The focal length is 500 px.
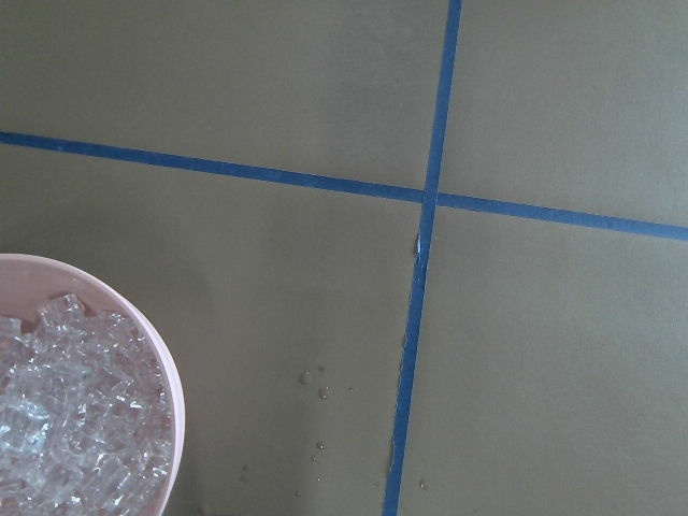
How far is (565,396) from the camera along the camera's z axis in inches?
14.27

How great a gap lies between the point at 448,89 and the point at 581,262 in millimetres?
168

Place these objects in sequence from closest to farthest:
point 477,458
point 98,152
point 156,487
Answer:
point 156,487 → point 477,458 → point 98,152

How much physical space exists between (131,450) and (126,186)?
193mm

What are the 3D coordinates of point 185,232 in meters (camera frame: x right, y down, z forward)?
(-0.121, -0.018, 0.378)

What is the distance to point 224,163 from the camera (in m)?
0.38

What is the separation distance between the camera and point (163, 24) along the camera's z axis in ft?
1.31

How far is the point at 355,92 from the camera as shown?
1.287ft

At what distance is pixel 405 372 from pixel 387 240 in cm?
9.9

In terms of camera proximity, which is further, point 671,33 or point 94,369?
point 671,33

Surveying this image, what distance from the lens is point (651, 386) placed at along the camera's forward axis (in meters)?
0.36

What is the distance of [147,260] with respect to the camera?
375 millimetres

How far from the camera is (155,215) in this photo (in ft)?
1.24

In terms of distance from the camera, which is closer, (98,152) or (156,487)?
(156,487)

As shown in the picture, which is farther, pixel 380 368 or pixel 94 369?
pixel 380 368

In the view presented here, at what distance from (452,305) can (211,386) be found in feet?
0.61

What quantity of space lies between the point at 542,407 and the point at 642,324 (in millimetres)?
99

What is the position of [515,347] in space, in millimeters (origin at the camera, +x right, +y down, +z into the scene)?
(126, 67, 367)

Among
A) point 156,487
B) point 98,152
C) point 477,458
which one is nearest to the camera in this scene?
point 156,487

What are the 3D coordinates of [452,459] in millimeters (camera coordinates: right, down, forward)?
(76, 146, 356)

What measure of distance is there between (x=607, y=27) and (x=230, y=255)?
35.2cm

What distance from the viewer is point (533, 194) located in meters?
0.38

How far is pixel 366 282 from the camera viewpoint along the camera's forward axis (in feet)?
1.22
